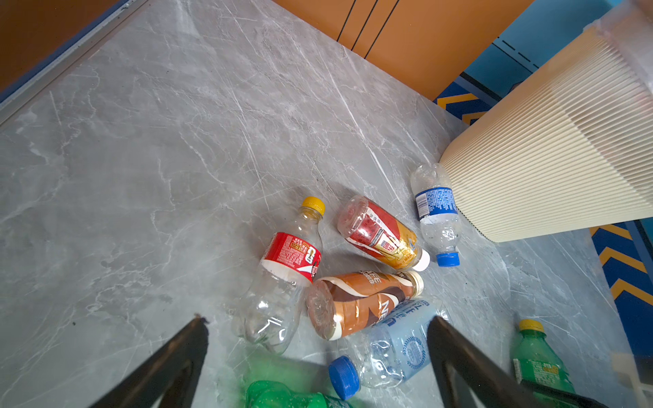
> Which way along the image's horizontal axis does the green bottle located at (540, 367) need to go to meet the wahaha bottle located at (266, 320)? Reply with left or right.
left
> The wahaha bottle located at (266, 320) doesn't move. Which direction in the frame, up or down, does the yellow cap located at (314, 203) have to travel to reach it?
down
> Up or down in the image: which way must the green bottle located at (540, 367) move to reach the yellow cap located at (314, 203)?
up
